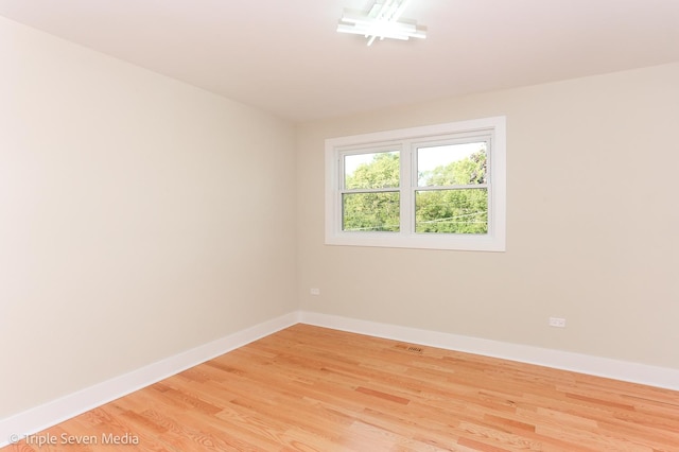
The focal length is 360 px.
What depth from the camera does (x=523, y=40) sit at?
95.7 inches

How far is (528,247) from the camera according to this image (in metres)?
3.30

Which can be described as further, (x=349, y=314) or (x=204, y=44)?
(x=349, y=314)

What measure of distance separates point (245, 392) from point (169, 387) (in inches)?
24.2

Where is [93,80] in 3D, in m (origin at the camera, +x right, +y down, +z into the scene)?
(-1.74, -1.03, 2.55)

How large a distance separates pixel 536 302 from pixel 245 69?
3228 millimetres

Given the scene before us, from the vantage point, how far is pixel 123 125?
273 cm

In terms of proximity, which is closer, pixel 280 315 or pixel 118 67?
pixel 118 67

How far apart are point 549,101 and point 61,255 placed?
157 inches

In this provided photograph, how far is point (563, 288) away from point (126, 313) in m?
3.62

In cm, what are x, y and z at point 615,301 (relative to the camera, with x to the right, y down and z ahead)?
(229, 63, 300)

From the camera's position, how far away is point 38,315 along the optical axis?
7.48 ft

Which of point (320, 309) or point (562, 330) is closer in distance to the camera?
point (562, 330)

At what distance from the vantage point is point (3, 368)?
2.11m

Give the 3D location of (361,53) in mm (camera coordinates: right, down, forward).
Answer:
(158, -1252, 2625)

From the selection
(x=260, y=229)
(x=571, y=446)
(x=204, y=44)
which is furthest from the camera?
(x=260, y=229)

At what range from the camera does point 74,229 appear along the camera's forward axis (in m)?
2.46

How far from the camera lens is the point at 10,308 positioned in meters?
2.15

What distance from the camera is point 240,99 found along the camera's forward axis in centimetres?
363

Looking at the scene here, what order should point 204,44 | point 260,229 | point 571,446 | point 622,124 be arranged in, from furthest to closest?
point 260,229 > point 622,124 > point 204,44 > point 571,446

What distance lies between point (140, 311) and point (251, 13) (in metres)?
2.31

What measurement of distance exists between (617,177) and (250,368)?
3492 millimetres

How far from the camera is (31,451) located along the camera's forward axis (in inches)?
80.2
